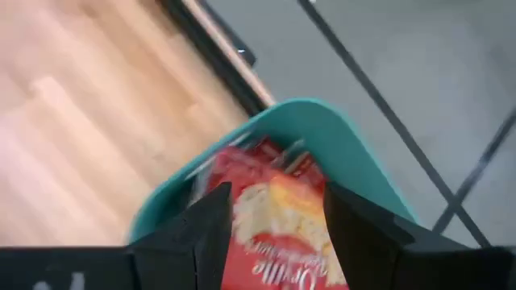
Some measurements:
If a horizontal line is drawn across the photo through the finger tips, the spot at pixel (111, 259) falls below it.
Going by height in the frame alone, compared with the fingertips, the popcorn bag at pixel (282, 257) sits lower.
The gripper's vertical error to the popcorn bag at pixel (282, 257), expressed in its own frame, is 3.2 inches down.
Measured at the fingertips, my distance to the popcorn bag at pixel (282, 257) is 3.7 inches.
